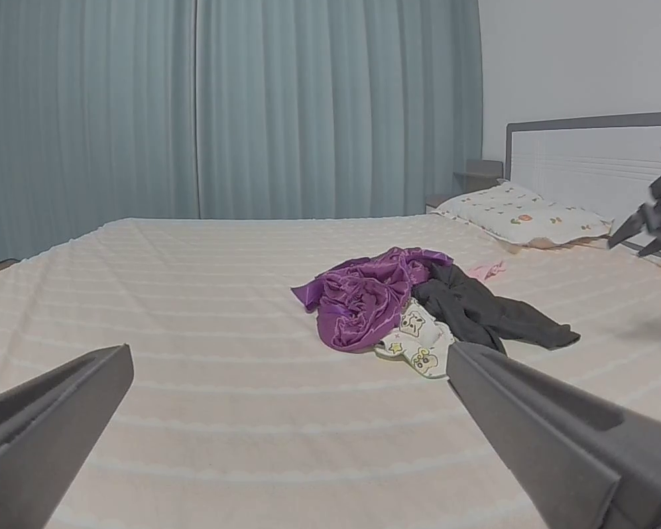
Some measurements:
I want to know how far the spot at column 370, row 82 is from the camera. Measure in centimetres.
Close to 174.5 centimetres.

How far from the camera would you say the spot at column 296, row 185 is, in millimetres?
It's roughly 1887 millimetres from the lens.

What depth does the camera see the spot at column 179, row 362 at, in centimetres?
It's about 53.7 centimetres away.

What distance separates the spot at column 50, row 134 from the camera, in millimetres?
1600 millimetres or so.

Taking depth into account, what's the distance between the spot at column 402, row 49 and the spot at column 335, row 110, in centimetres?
Best guess: 54.4 centimetres.

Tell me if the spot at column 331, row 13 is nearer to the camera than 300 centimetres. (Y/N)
Y

